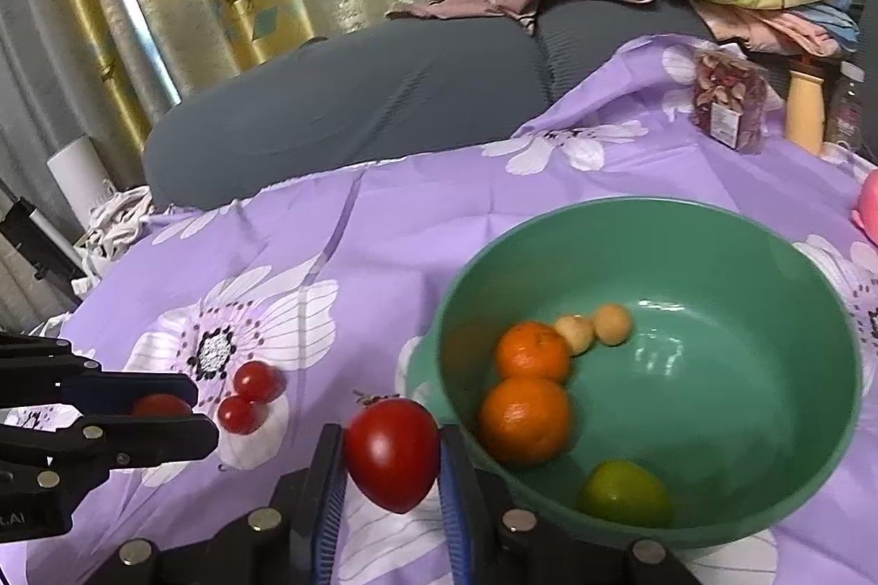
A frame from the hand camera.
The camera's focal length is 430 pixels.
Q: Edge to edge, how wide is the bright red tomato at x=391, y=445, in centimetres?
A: Approx. 2.7cm.
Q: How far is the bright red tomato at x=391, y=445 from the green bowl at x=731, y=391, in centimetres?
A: Approx. 20.6cm.
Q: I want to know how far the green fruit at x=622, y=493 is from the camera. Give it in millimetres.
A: Approx. 151mm.
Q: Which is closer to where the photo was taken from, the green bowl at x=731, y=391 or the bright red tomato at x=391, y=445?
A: The bright red tomato.
